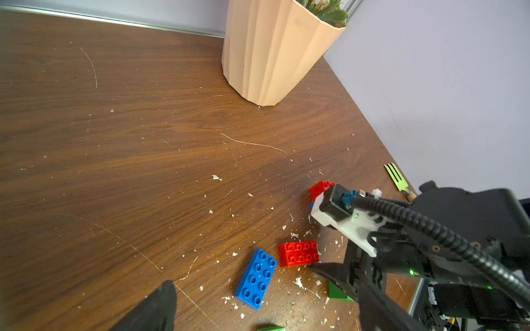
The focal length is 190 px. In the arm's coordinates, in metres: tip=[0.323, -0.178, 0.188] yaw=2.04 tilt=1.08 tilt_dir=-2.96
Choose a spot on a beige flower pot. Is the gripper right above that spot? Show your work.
Beige flower pot: pixel (277, 38)
Where the gripper would land: (199, 291)
Offset right in the image ≈ 0.032 m
Offset up in the image ≈ 0.307 m
Image right, in the arm's axes = (cos(yaw), sin(yaw)) = (cos(2.04), sin(2.04)) = (-0.452, 0.892)
Image up, in the arm's axes = (-sin(yaw), cos(yaw)) = (-0.892, -0.452)
Move = offset right · image right + offset up · image up = 0.032 · (-0.452, 0.892) + 0.307 · (-0.892, -0.452) = (-0.288, -0.110) m
Goal = tip + move = (0.323, -0.178) + (-0.288, -0.110) = (0.035, -0.288) m
Distance to move = √((-0.288)² + (-0.110)²) = 0.308 m
Lined up (within 0.02 m)? 0.308 ≥ 0.02, so no
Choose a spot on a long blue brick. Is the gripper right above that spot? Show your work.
Long blue brick: pixel (252, 286)
Where the gripper would land: (199, 291)
Offset right in the image ≈ 0.063 m
Offset up in the image ≈ 0.004 m
Image right, in the arm's axes = (cos(yaw), sin(yaw)) = (cos(2.04), sin(2.04)) = (-0.452, 0.892)
Image up, in the arm's axes = (-sin(yaw), cos(yaw)) = (-0.892, -0.452)
Move = offset right · image right + offset up · image up = 0.063 · (-0.452, 0.892) + 0.004 · (-0.892, -0.452) = (-0.032, 0.054) m
Goal = tip + move = (0.323, -0.178) + (-0.032, 0.054) = (0.291, -0.124) m
Distance to move = √((-0.032)² + 0.054²) = 0.063 m
Lined up (within 0.02 m)? 0.063 ≥ 0.02, so no
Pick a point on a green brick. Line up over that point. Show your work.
Green brick: pixel (335, 295)
Where the gripper would land: (199, 291)
Offset right in the image ≈ 0.212 m
Offset up in the image ≈ -0.006 m
Image right, in the arm's axes = (cos(yaw), sin(yaw)) = (cos(2.04), sin(2.04)) = (-0.452, 0.892)
Image up, in the arm's axes = (-sin(yaw), cos(yaw)) = (-0.892, -0.452)
Move = offset right · image right + offset up · image up = 0.212 · (-0.452, 0.892) + (-0.006) · (-0.892, -0.452) = (-0.090, 0.192) m
Goal = tip + move = (0.323, -0.178) + (-0.090, 0.192) = (0.233, 0.014) m
Distance to move = √((-0.090)² + 0.192²) = 0.212 m
Lined up before moving (within 0.02 m)? 0.212 ≥ 0.02, so no
